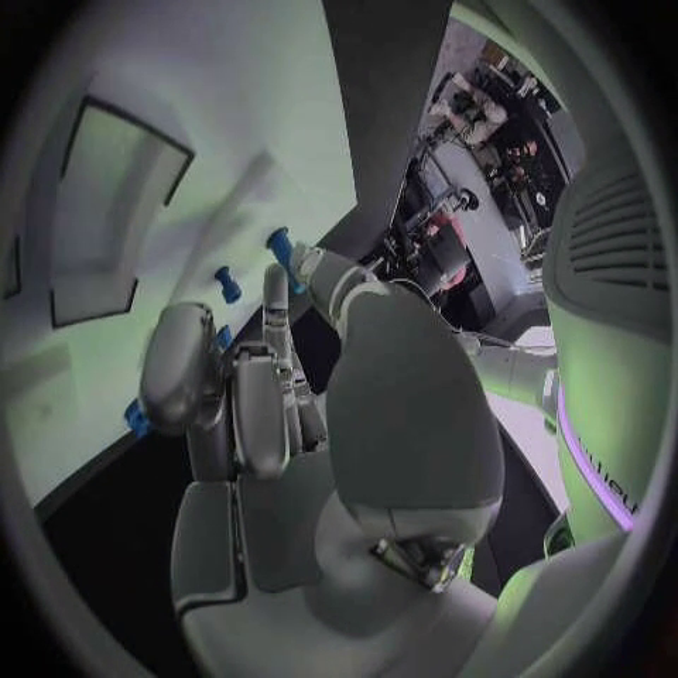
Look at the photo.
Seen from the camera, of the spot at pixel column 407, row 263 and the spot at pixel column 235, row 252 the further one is the spot at pixel column 407, row 263.
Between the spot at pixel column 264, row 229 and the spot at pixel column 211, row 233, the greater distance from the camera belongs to the spot at pixel column 264, row 229.
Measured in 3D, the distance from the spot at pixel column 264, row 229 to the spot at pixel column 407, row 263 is 520 millimeters.
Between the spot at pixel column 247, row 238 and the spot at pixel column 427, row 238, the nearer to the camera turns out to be the spot at pixel column 247, row 238.
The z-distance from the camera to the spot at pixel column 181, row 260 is 87 millimeters.
